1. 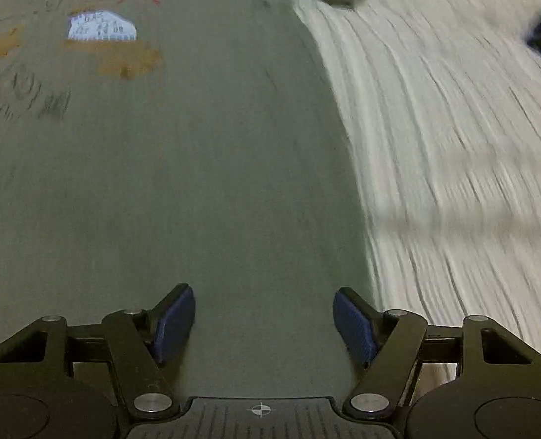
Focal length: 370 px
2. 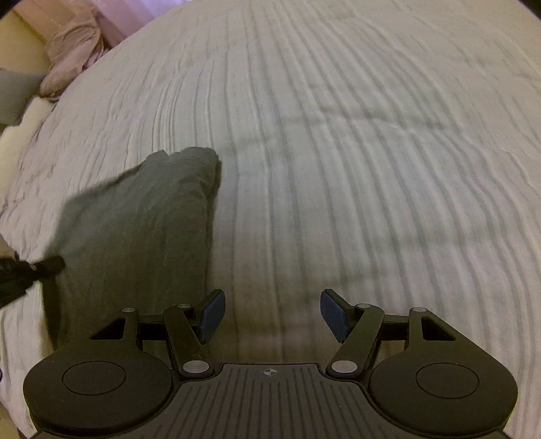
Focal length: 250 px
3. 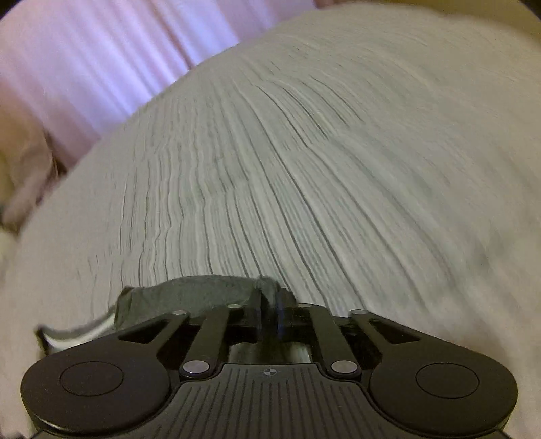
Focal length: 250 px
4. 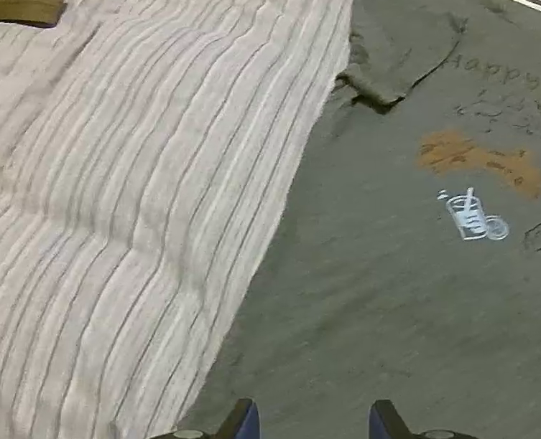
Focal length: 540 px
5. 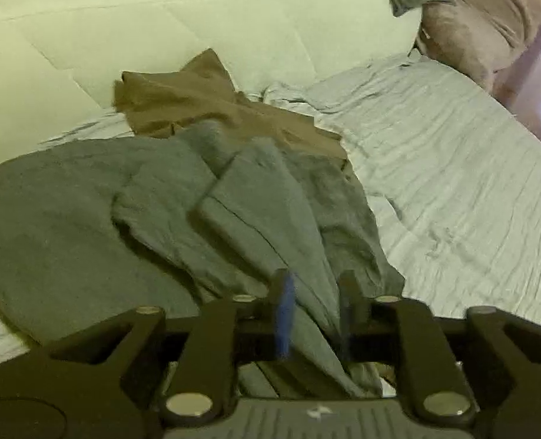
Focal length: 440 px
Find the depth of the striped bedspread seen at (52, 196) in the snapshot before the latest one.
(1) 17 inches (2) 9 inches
1
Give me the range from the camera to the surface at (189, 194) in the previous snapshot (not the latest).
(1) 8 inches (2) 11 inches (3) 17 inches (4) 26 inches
3
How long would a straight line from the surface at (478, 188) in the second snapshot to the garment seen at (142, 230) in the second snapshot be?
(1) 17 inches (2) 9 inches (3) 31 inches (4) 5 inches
2
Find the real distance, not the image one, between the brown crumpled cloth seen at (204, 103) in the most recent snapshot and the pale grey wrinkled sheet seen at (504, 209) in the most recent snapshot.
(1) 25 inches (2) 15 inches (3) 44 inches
1
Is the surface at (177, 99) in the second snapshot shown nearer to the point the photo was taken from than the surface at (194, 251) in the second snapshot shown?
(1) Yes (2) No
2
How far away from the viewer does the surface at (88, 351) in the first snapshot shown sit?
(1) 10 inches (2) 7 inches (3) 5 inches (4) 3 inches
4
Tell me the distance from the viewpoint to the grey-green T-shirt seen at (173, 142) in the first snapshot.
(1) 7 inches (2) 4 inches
1
